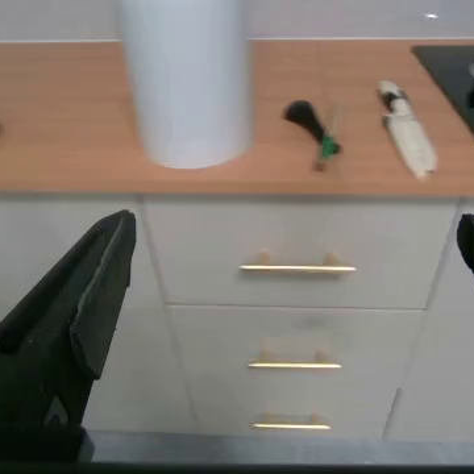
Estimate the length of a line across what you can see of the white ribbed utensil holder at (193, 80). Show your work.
Real size ≈ 13.2 cm
Edge pixels: (132, 86), (250, 76)
Size in the image = sqrt((250 - 132)^2 + (86 - 76)^2) = 118 px
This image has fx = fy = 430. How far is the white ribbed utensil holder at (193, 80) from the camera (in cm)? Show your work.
Depth = focal length * real size / size in the image = 430 * 13.2 / 118 = 48.1 cm
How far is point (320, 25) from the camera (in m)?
0.908
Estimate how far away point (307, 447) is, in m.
0.969
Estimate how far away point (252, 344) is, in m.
0.703
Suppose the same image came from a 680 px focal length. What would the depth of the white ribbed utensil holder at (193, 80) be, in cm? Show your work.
Depth = focal length * real size / size in the image = 680 * 13.2 / 118 = 76.1 cm
